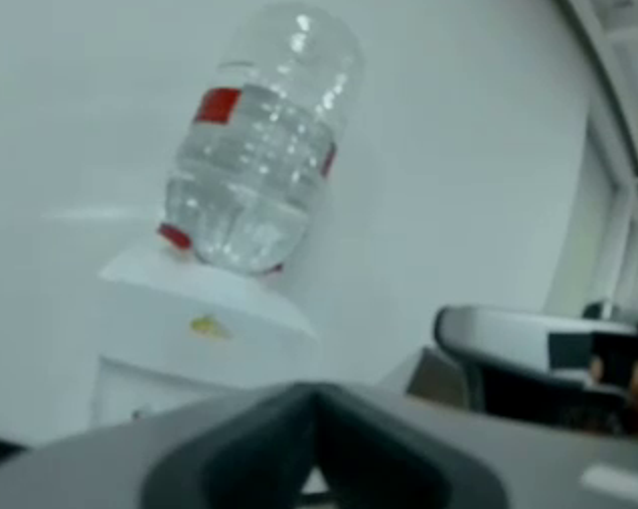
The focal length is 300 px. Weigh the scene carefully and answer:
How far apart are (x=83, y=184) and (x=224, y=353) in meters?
0.48

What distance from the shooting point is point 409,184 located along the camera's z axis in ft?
2.92

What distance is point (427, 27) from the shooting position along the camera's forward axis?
0.81m

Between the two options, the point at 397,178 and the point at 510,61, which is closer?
the point at 397,178

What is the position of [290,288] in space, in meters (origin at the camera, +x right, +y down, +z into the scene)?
(-0.073, 0.090, 0.786)

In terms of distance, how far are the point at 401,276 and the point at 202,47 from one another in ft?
2.75

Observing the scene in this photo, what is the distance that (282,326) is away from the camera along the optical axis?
1.324 feet

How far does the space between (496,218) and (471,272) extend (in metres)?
0.24

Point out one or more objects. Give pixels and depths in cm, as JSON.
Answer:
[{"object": "dispenser", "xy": [194, 326], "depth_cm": 35.4}]

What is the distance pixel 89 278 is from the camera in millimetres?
565

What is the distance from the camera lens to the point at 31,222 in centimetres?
49.0

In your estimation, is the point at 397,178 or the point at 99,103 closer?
the point at 99,103

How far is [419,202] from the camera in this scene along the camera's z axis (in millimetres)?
919

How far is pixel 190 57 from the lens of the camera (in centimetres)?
56.3

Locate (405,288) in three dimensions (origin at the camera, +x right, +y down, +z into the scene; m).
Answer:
(0.279, 0.112, 0.962)

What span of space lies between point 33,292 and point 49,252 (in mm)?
101

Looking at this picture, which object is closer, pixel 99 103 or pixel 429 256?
pixel 99 103

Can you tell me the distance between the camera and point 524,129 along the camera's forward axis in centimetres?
111.6
